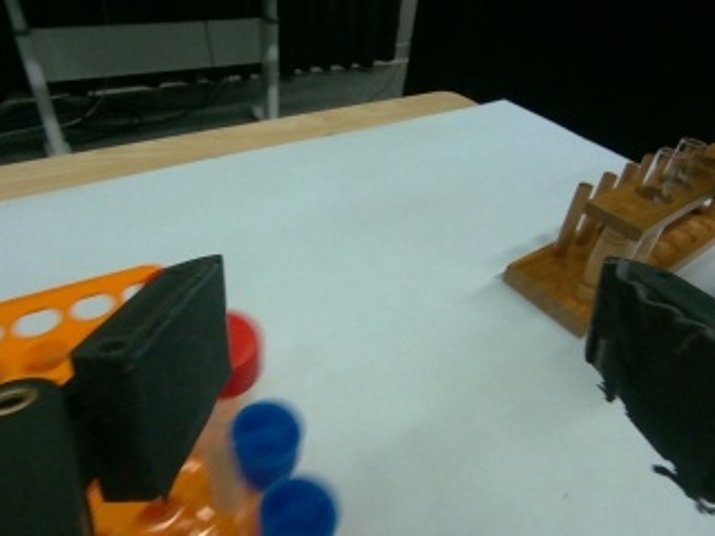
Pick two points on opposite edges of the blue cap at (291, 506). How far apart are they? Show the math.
True size ~ 1.5 cm
Opposite edges: (262, 506), (334, 506)
Apparent size = 334 - 262 = 72 px
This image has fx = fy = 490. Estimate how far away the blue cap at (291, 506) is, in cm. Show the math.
Depth = focal length * true size / apparent size = 490 * 1.5 / 72 = 10.2 cm
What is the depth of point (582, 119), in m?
1.089
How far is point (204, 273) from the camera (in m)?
0.085
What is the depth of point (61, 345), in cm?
20.6
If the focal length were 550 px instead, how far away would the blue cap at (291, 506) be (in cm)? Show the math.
Depth = focal length * true size / apparent size = 550 * 1.5 / 72 = 11.5 cm
